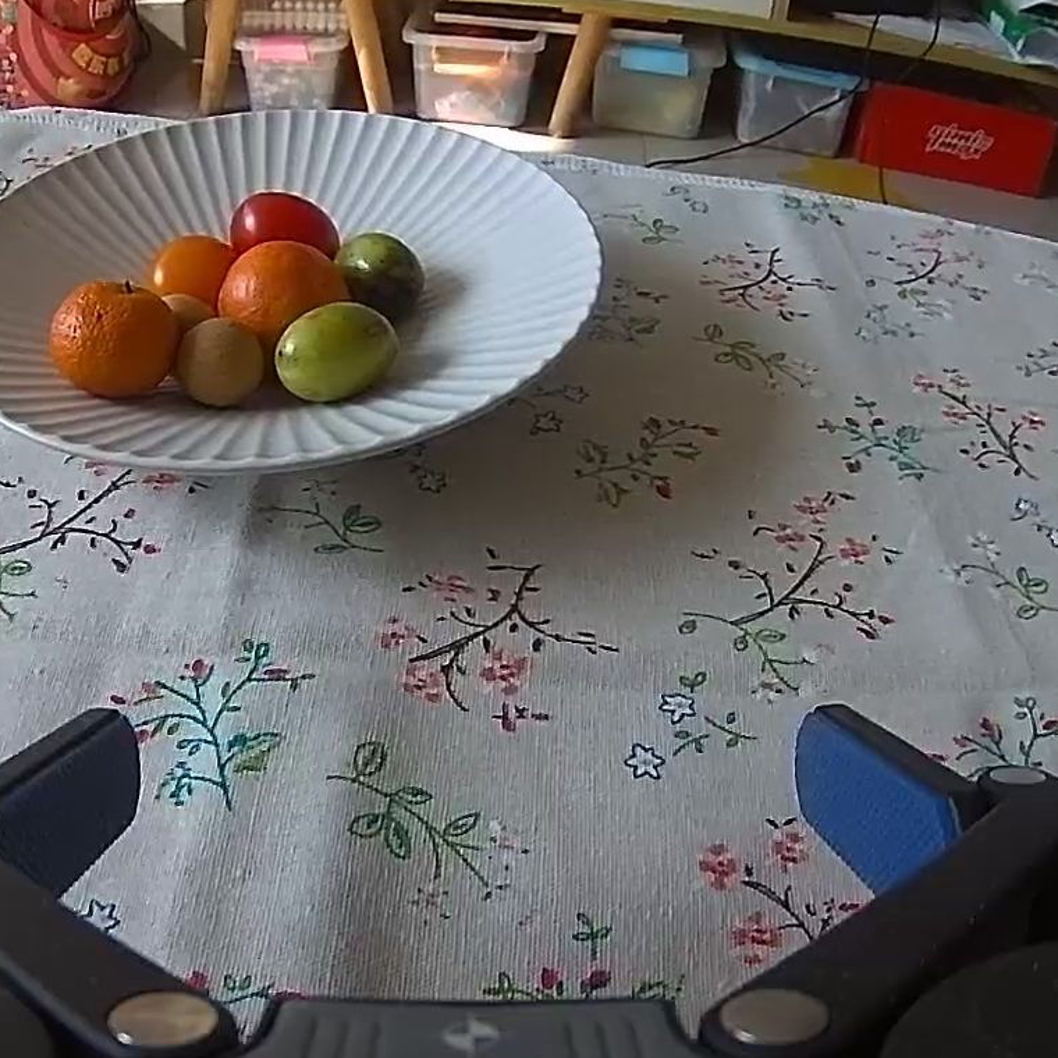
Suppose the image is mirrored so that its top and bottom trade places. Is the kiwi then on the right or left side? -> left
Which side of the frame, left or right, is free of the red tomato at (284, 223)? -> right
